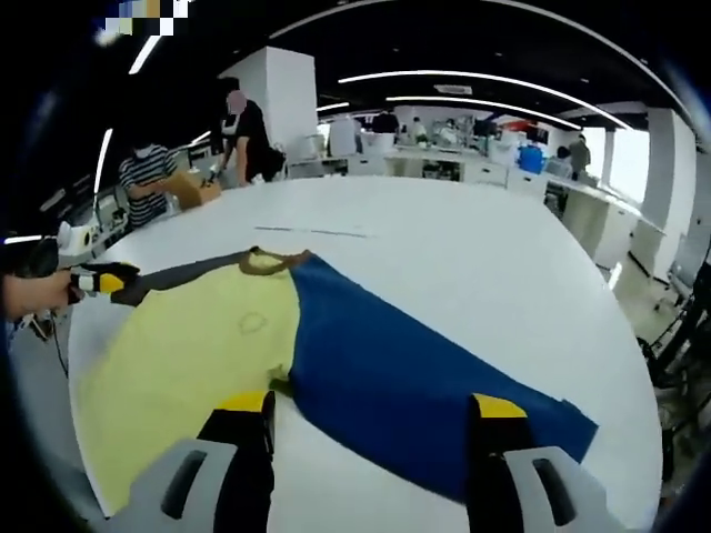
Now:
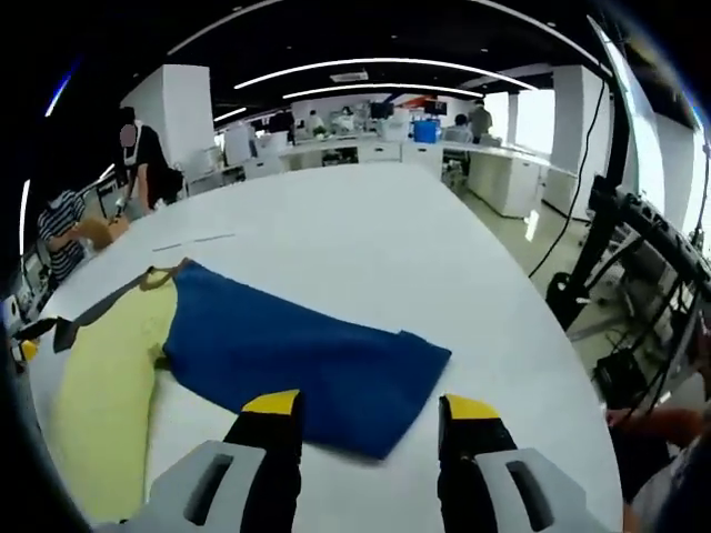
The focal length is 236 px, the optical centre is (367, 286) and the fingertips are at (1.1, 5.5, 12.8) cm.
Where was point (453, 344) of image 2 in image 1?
[595, 418]
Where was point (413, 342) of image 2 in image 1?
[573, 413]
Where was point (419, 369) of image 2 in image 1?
[569, 440]
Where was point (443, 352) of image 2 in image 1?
[592, 425]
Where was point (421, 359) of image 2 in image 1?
[577, 431]
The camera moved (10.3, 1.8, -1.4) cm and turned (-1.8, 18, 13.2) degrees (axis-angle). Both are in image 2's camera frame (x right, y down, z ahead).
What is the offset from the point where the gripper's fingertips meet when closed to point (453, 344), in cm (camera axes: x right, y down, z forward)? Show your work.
Match in image 1: (595, 418)
Lens distortion: too large to triangulate
Estimated depth ≈ 18.0 cm
Right of the camera ≈ 7.1 cm
Down from the camera ≈ 4.7 cm
From the fingertips = (right, down, depth) − fingertips = (7.1, 4.7, 18.0) − (1.1, 5.5, 12.8) = (6.0, -0.8, 5.2) cm
Between the fingers? no
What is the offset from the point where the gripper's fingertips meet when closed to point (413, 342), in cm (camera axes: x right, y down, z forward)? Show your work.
Match in image 1: (573, 413)
Lens distortion: too large to triangulate
Estimated depth ≈ 17.6 cm
Right of the camera ≈ 3.6 cm
Down from the camera ≈ 4.3 cm
From the fingertips = (right, down, depth) − fingertips = (3.6, 4.3, 17.6) − (1.1, 5.5, 12.8) = (2.5, -1.2, 4.8) cm
Between the fingers? no
